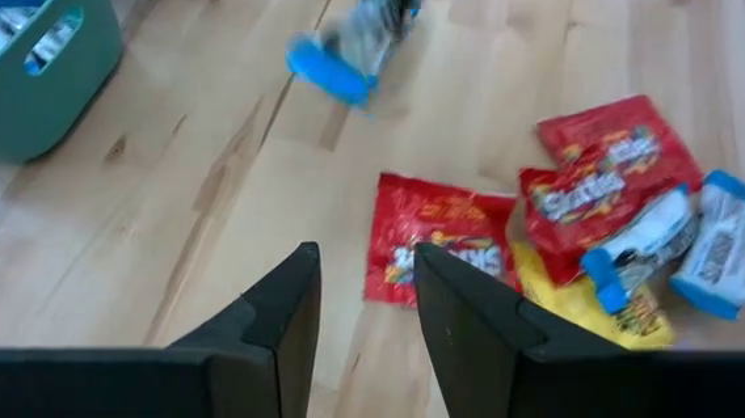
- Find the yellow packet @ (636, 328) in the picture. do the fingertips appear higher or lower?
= higher
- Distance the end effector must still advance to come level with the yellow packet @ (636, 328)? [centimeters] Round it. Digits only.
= 8
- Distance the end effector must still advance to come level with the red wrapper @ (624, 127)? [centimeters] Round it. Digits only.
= 17
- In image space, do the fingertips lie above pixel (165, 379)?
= yes
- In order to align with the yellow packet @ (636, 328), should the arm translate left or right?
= right
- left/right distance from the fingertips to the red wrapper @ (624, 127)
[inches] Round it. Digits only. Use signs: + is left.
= -7
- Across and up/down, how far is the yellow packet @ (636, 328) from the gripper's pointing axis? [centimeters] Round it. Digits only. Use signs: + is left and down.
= (-14, 8)
